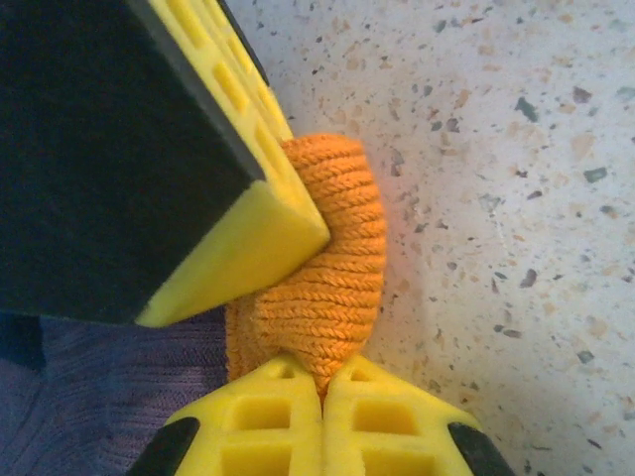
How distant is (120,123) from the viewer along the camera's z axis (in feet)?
0.135

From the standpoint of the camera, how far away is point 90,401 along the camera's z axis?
0.444 ft

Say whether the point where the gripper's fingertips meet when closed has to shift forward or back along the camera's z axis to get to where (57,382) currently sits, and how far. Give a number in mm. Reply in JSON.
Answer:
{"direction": "forward", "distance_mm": 56}

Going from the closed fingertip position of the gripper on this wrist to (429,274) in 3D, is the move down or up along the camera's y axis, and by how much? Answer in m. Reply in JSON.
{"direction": "up", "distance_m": 0.026}

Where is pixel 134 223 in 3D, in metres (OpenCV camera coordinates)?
(-0.023, -0.002, 0.049)

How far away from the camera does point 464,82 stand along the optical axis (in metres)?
0.083

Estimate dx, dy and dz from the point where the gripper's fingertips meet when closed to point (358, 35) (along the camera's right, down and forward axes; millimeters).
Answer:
(9, -85, 4)

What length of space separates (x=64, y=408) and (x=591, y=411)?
166 mm

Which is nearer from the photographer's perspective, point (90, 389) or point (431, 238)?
point (431, 238)

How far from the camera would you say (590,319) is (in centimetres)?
7.2

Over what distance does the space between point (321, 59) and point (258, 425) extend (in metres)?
0.089

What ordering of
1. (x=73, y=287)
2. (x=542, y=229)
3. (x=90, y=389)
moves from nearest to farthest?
1. (x=73, y=287)
2. (x=542, y=229)
3. (x=90, y=389)

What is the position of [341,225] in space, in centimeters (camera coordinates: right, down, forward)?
(0.5, -0.2, 8.0)

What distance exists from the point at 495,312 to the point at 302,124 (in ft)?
0.221

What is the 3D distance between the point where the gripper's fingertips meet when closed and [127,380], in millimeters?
71

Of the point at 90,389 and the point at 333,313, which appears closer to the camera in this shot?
the point at 333,313

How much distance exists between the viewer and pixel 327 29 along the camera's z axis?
101mm

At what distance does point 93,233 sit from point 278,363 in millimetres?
49

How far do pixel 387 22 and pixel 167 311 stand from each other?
0.269ft

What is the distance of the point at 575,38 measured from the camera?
73 millimetres

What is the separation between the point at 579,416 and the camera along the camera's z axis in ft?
0.238

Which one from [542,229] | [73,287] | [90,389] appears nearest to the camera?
[73,287]

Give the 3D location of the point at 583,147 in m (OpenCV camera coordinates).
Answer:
(0.050, -0.017, 0.072)

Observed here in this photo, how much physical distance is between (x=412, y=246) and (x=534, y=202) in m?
0.027

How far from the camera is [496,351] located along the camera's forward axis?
8.0 centimetres

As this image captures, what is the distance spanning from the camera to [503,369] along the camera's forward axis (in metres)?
0.080

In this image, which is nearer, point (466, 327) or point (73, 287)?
point (73, 287)
